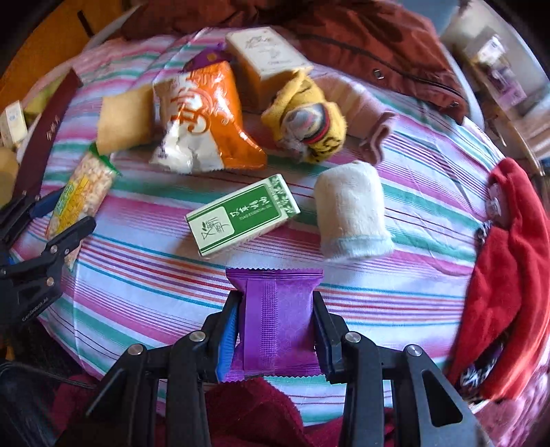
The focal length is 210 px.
1. the camera and the surface at (400, 151) more than 57 centimetres apart? Reply YES or NO.
NO.
2. Report the depth value at the surface at (172, 185). Give it in cm. Spell it out.
Twenty-six centimetres.
3. What is the distance between the camera and the surface at (214, 301), in cm? Spell it out.
Twenty-four centimetres.
4. How much distance lies between the surface at (447, 239) and the surface at (214, 301), point to point, in cm? Spell it out.
Forty centimetres.
